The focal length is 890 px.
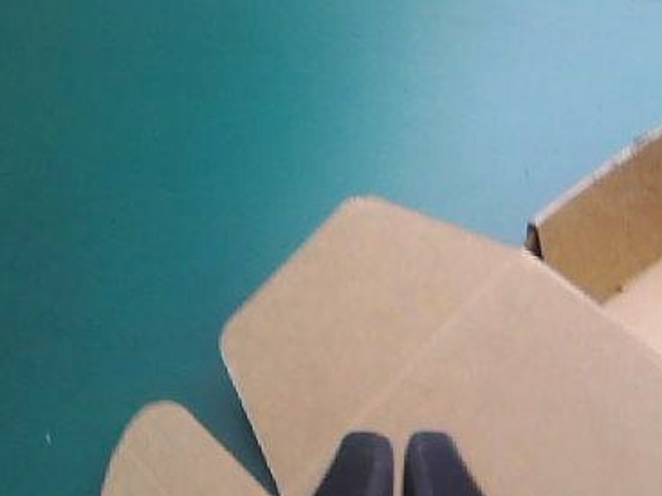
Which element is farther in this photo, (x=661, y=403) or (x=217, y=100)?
(x=217, y=100)

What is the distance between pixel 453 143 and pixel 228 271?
0.184m

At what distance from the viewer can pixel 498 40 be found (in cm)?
69.0

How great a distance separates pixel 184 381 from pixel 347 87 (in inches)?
10.42

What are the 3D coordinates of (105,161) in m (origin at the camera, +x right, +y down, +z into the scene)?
(-0.161, -0.062, 0.654)

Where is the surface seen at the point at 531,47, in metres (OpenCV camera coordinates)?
(0.154, -0.155, 0.682)

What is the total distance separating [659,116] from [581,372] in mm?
318

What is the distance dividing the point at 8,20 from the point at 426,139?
374 millimetres

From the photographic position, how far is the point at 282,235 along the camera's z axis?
23.45 inches

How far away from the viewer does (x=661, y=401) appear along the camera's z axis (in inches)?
14.02

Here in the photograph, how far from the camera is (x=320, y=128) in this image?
65.2cm

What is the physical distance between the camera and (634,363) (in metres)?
0.368

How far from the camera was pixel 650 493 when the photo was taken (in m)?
0.337

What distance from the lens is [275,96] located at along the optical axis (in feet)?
2.224

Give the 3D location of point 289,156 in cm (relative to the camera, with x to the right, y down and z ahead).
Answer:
(-2.9, -6.6, 63.9)

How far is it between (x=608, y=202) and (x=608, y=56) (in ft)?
0.788

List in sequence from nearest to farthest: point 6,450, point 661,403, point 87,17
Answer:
point 661,403 < point 6,450 < point 87,17

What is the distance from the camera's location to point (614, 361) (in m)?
0.371

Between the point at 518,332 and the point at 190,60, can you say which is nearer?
the point at 518,332

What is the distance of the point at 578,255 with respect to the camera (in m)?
0.483

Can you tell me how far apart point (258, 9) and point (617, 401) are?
494 mm

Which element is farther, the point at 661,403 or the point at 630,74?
the point at 630,74

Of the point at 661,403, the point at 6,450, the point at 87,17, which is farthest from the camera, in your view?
the point at 87,17
